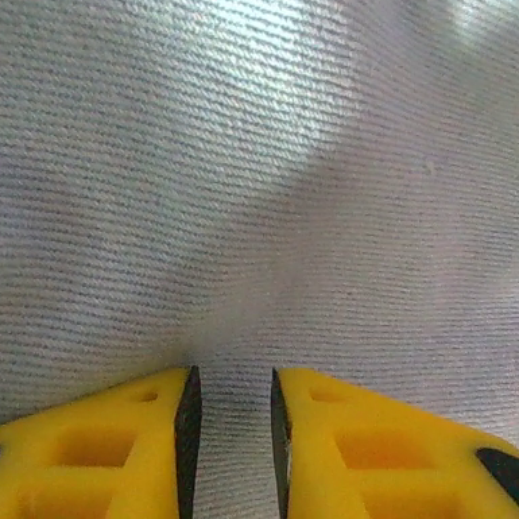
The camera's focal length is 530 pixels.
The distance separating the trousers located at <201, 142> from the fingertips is 1.7 in.
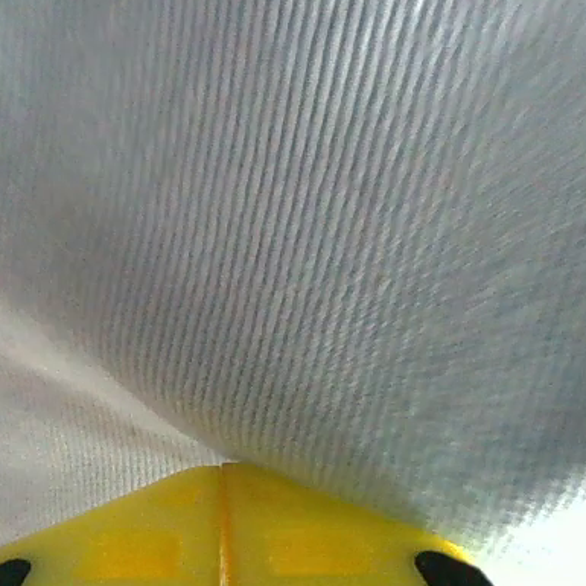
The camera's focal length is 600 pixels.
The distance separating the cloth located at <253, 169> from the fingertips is 2.0 in.
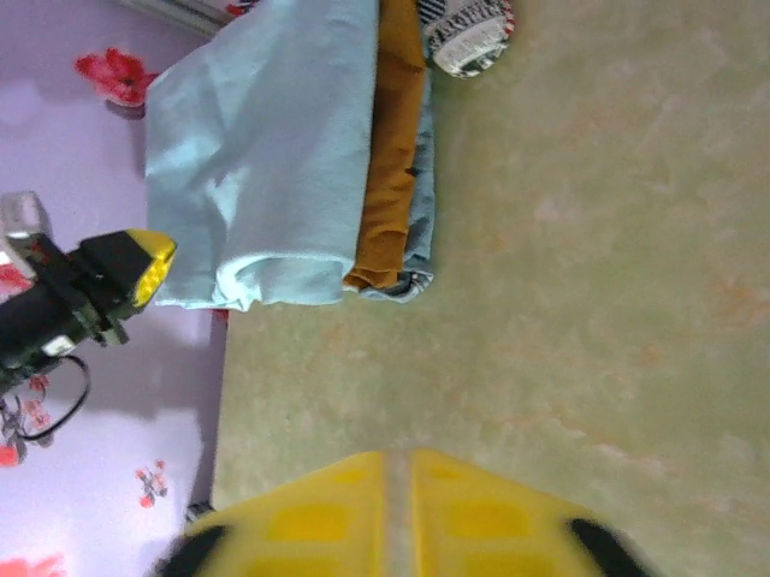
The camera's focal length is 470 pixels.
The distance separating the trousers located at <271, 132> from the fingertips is 12.7 in.
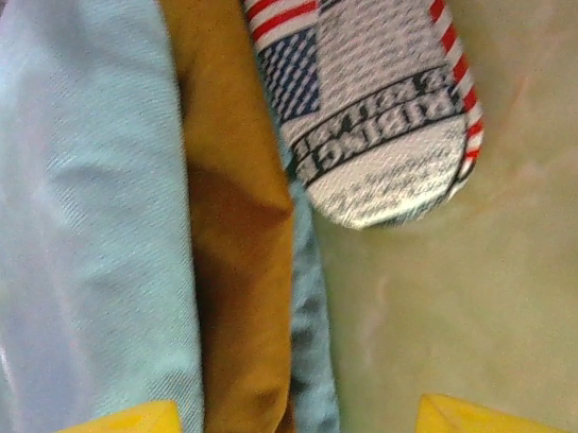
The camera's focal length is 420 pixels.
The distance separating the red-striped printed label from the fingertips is 3.3 in.
